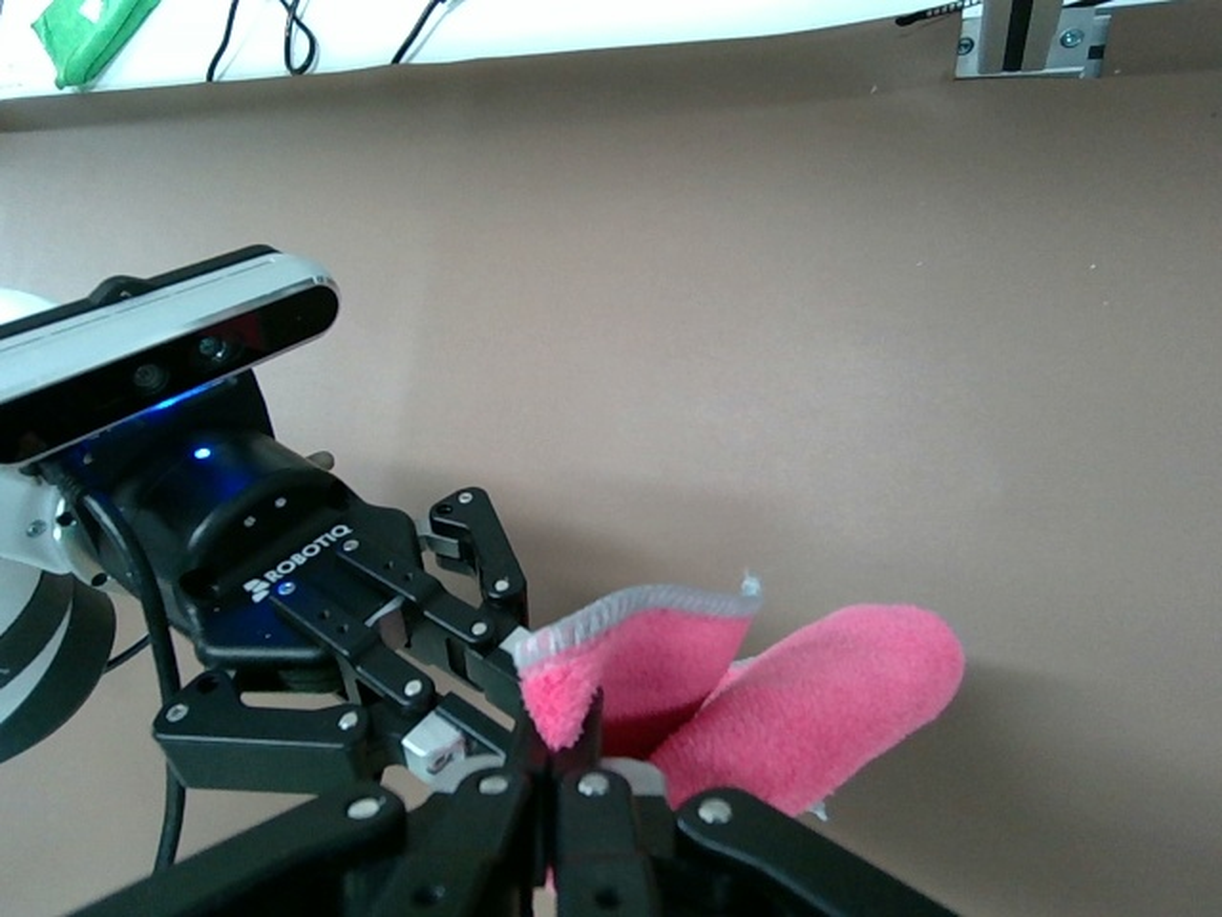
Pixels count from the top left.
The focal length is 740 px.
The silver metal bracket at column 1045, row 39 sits 43.3 centimetres from the camera.
